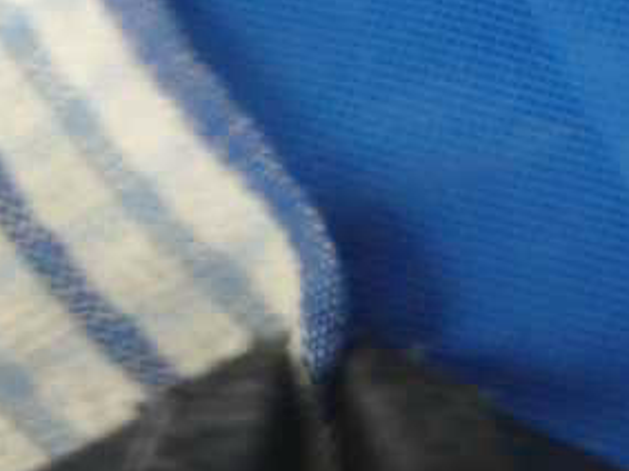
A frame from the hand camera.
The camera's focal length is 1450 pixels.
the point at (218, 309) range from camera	161 millimeters.
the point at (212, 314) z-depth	161 millimeters.
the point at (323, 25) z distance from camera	158 millimeters.
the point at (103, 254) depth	162 millimeters.
